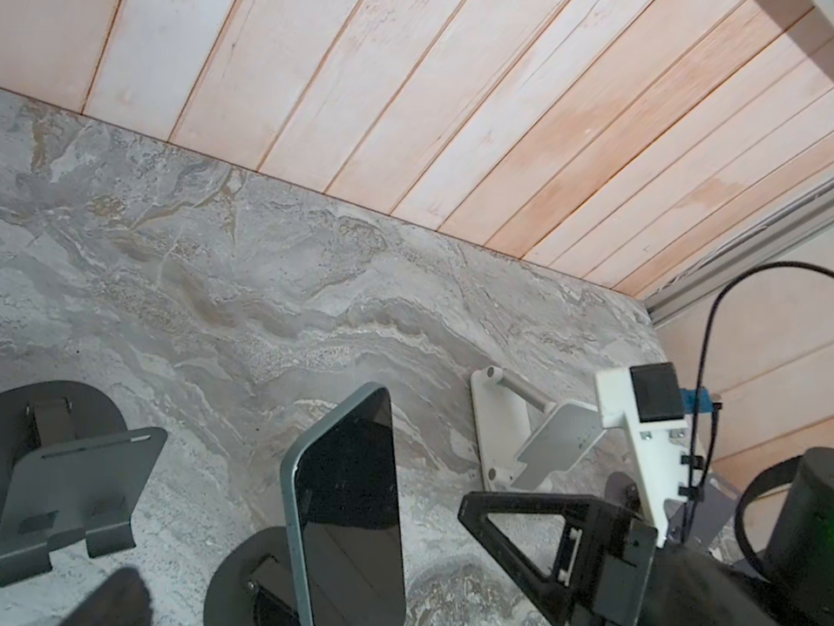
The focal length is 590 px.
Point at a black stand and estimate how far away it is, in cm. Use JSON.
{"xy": [49, 465], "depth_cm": 23.5}
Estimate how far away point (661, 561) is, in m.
0.297
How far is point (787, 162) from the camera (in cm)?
68.4
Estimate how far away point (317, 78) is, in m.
0.469
